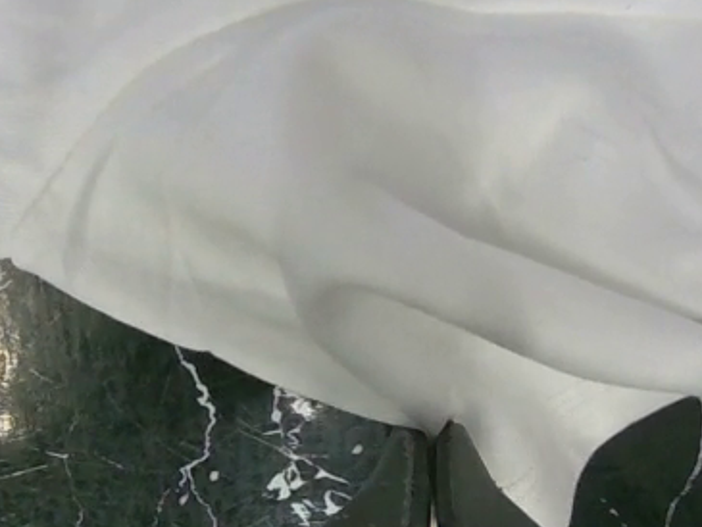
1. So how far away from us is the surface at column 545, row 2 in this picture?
Close to 141 mm.
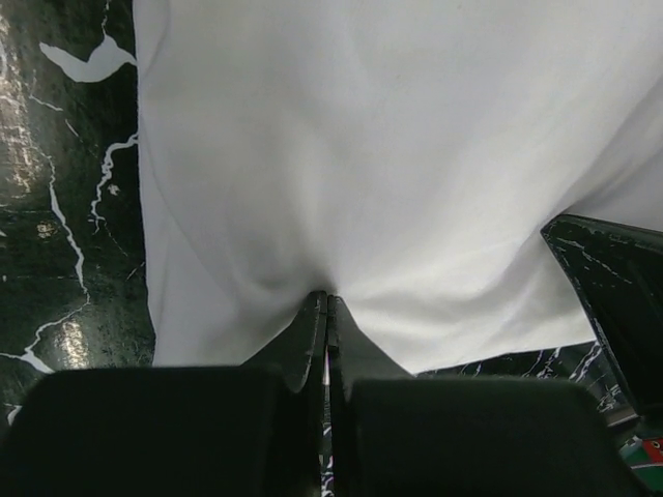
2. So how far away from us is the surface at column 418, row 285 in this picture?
Close to 160 mm.
